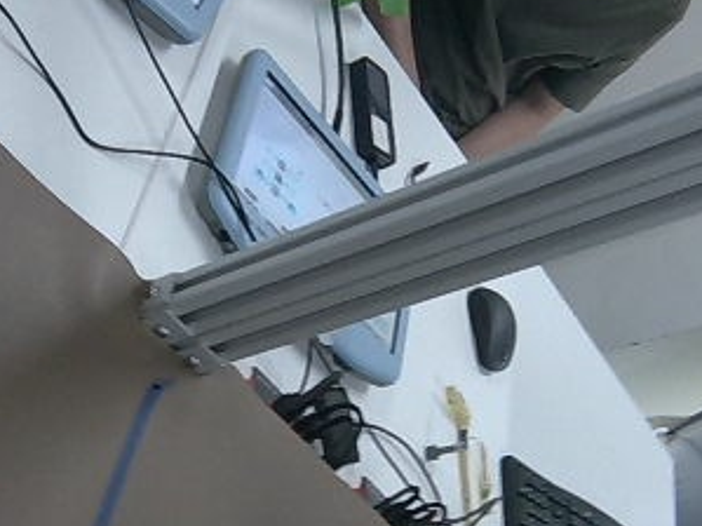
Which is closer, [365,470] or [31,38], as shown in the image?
[31,38]

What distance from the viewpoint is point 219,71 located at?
3.379 ft

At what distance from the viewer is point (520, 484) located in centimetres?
128.5

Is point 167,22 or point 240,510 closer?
point 240,510

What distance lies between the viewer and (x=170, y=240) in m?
0.890

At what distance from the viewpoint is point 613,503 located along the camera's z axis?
157.9cm

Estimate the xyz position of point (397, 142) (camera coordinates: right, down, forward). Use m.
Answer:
(0.054, -0.142, 1.311)

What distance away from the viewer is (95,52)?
882 millimetres

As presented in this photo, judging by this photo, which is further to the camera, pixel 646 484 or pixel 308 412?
pixel 646 484

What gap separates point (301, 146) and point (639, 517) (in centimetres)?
91.8

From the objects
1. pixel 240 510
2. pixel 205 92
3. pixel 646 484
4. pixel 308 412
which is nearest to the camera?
pixel 240 510

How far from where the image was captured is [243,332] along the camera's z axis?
0.661 m

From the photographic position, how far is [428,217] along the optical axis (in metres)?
0.572

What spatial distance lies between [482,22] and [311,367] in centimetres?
84.4

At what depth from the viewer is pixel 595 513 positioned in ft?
4.802

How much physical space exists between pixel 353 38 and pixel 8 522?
0.862 metres

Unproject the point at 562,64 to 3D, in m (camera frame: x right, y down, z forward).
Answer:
(0.332, -0.312, 1.782)

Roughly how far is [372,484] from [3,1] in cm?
52.2

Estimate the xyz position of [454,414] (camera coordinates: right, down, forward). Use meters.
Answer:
(0.115, 0.169, 1.219)

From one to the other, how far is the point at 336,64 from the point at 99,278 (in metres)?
0.646

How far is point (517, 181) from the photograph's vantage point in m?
0.547

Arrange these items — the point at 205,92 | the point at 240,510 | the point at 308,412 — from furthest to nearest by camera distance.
the point at 205,92 > the point at 308,412 > the point at 240,510

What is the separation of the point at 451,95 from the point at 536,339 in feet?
1.494
